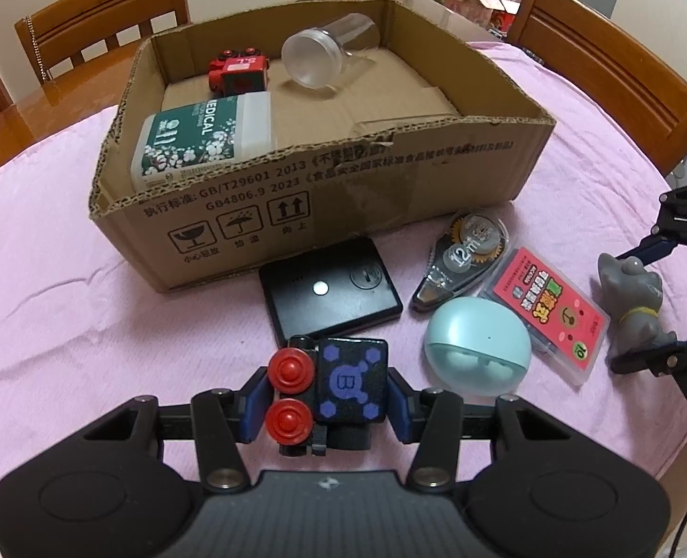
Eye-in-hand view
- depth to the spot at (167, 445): 0.144 metres
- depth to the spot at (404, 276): 0.197 metres
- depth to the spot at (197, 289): 0.186 metres
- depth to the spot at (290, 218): 0.168 metres
